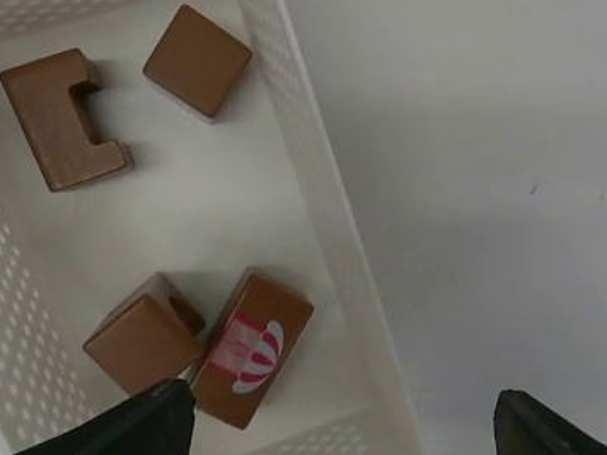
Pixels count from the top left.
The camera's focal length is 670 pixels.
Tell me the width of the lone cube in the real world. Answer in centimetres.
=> about 3.2cm
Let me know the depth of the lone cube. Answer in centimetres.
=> about 24.7cm
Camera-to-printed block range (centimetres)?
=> about 27.1cm
